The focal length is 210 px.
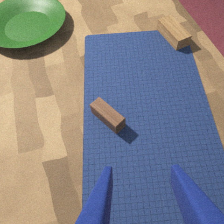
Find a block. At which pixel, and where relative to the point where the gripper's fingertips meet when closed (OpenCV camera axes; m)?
[107,115], offset (-0.027, -0.040, 0.186)

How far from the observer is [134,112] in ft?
1.21

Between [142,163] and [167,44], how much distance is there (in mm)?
263

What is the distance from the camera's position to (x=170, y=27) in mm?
434

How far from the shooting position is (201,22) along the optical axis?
1.47 m

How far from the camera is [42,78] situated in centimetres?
42.3

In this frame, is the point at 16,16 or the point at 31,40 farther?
the point at 16,16

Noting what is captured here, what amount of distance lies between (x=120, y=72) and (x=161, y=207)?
0.811 feet

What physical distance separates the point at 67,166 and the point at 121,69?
0.21m

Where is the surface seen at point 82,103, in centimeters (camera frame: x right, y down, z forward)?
(-5.2, -1.6, 38.8)

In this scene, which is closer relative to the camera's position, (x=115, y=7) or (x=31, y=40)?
(x=31, y=40)

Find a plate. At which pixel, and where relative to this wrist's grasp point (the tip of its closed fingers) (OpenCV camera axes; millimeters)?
(22,22), offset (-226, -251, 351)

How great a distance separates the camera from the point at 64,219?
0.30 meters

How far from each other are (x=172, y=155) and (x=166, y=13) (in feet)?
1.14

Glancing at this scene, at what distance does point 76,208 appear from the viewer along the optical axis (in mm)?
302

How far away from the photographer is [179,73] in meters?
0.41

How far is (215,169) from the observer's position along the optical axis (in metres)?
0.31

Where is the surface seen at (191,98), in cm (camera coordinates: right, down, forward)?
(14.2, -2.3, 37.5)
